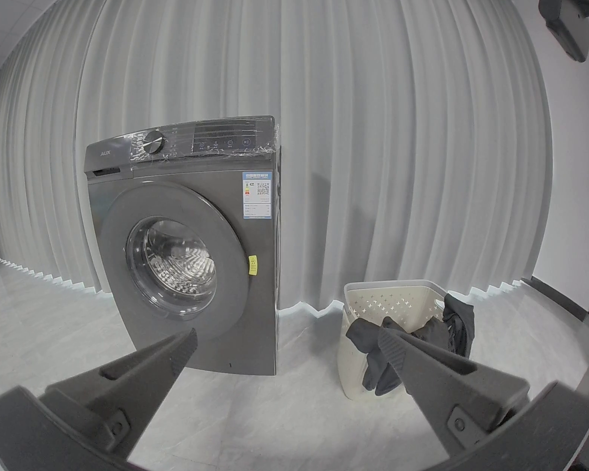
**Question:** Please tell me the depth of the clothes located at x=434, y=333 as seen from the camera.
**Answer:** about 41.8 cm

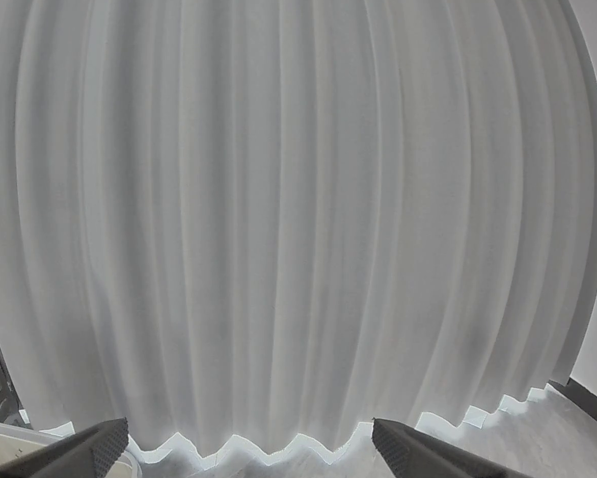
**Question:** Please tell me the depth of the spot at pixel x=172, y=350 as seen from the camera.
**Answer:** about 56.1 cm

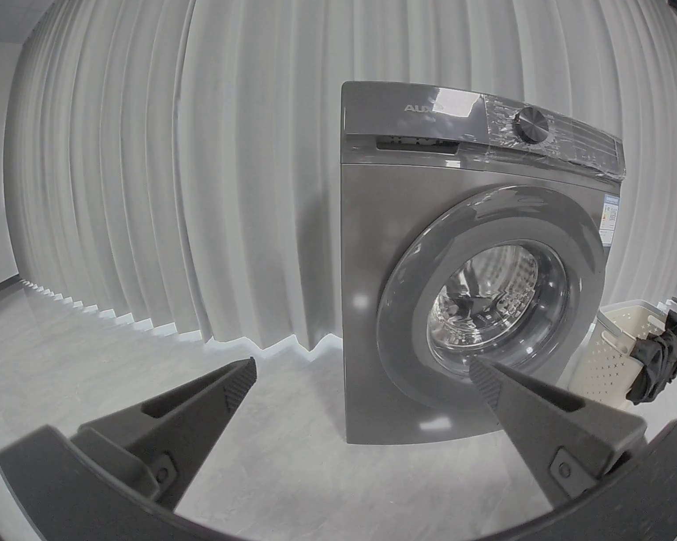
**Question:** Please tell me the depth of the spot at pixel x=304, y=72 as seen from the camera.
**Answer:** about 58.3 cm

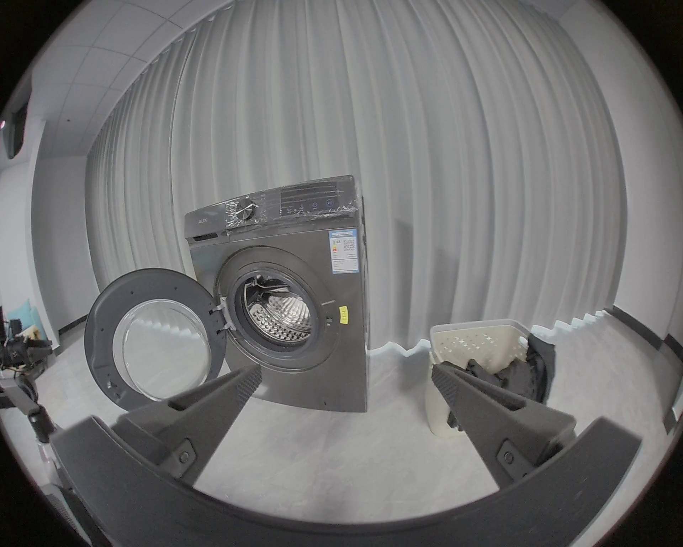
**Question:** Please tell me the depth of the basket located at x=483, y=343 as seen from the camera.
**Answer:** about 59.6 cm

